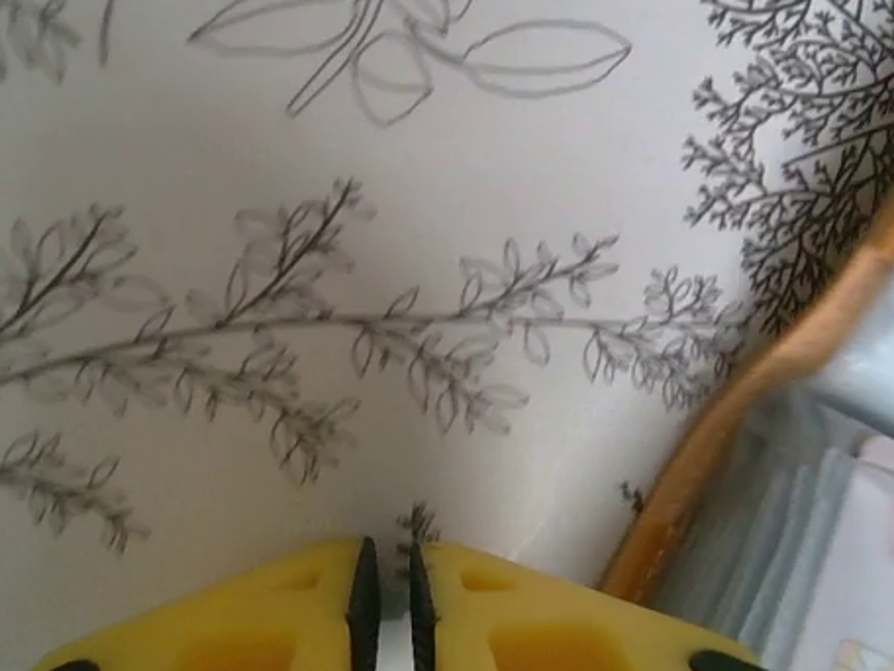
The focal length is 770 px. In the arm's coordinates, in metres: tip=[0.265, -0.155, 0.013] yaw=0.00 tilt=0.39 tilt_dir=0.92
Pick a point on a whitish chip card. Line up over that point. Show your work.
Whitish chip card: pixel (893, 628)
Where the gripper would land: (391, 570)
Error right in the picture ≈ 0.066 m
Error up in the picture ≈ -0.013 m
Picture right, in the arm's axes = (cos(yaw), sin(yaw)) = (cos(0.00), sin(0.00)) = (1.000, 0.000)
Picture up, in the arm's axes = (-sin(yaw), cos(yaw)) = (0.000, 1.000)
Move = error right * picture right + error up * picture up = 0.066 * (1.000, 0.000) + (-0.013) * (0.000, 1.000) = (0.066, -0.013) m
New position = tip + move = (0.265, -0.155) + (0.066, -0.013) = (0.331, -0.168) m
Distance to move = sqrt(0.066^2 + (-0.013)^2) = 0.067 m
Already lined up (within 0.02 m)? 0.067 >= 0.02, so no
